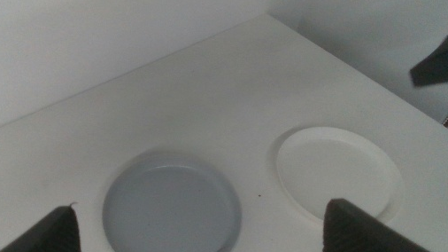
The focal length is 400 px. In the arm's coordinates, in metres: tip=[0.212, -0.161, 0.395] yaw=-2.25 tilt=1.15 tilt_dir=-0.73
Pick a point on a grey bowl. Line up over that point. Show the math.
Grey bowl: pixel (169, 218)
Spot straight below the gripper: below the picture
Offset right in the picture: about -0.002 m
Offset up in the picture: about 0.232 m
Picture right, in the arm's axes = (cos(yaw), sin(yaw)) = (cos(-2.25), sin(-2.25)) = (-0.628, -0.778)
Picture up, in the arm's axes = (-sin(yaw), cos(yaw)) = (0.778, -0.628)
Move = offset right * picture right + offset up * picture up = -0.002 * (-0.628, -0.778) + 0.232 * (0.778, -0.628) = (0.182, -0.144) m
Target = tip + move = (0.212, -0.161) + (0.182, -0.144) = (0.394, -0.305) m
Distance to move = sqrt(0.182^2 + (-0.144)^2) = 0.232 m
Lined up before moving (within 0.02 m)? 0.232 >= 0.02, so no
